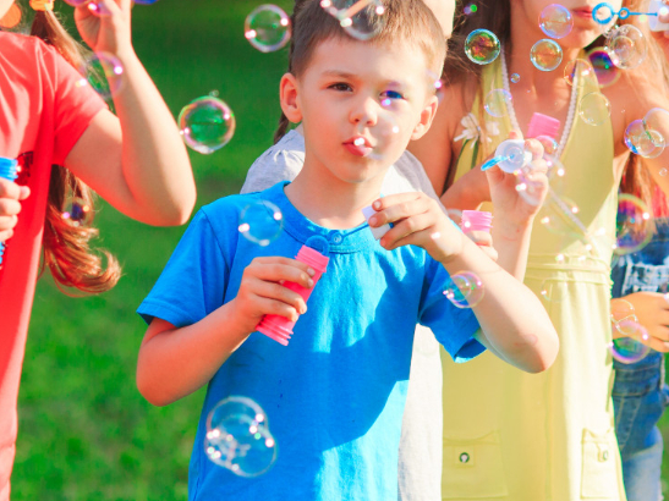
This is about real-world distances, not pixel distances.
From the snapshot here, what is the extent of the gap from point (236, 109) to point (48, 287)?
254 inches

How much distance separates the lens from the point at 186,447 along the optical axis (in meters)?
10.5

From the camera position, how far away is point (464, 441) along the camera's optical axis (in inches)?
218

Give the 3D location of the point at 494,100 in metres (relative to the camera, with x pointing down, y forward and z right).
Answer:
(-0.24, 5.76, 0.25)

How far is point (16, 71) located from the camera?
539cm

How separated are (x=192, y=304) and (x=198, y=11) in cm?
2548

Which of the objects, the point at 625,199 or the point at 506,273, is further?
the point at 625,199

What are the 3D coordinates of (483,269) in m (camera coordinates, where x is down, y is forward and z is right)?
(0.03, 4.80, 0.20)

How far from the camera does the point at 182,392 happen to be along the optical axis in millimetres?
4844

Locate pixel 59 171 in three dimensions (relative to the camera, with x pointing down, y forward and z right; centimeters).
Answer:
(-12, 567, -43)

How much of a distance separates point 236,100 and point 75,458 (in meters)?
10.8

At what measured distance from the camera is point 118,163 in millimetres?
5416

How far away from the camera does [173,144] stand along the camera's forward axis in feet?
17.7

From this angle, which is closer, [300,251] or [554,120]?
[300,251]

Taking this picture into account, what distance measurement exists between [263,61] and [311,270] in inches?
806

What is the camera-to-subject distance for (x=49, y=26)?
18.7 ft

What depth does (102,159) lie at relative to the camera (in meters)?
5.43

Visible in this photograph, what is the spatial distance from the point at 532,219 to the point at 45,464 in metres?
4.72

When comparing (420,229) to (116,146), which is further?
(116,146)

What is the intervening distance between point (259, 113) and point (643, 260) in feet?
46.4

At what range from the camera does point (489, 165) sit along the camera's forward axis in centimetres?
529
